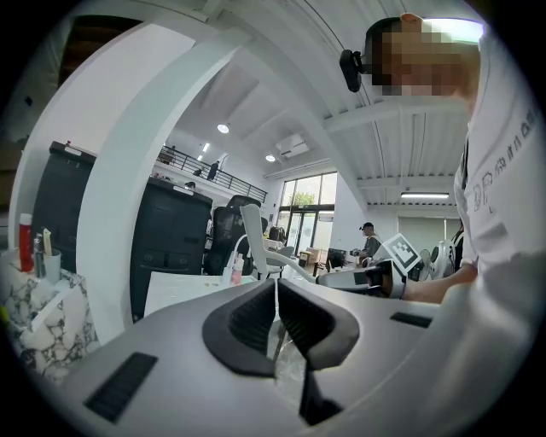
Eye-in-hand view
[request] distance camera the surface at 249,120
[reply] about 448.7 centimeters
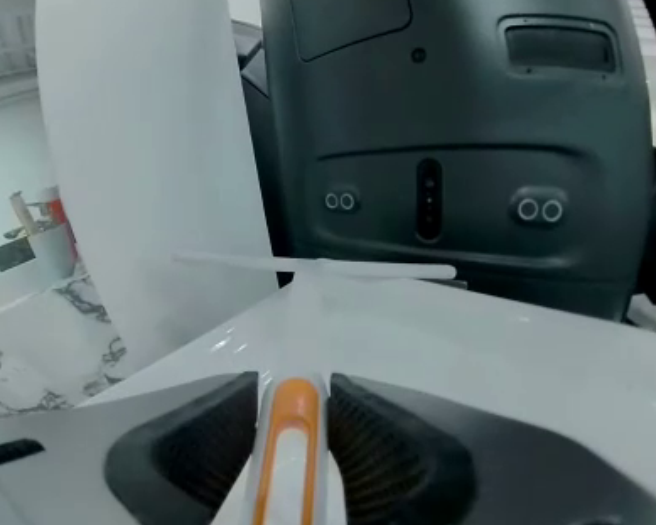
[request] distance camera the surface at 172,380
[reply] about 14.1 centimeters
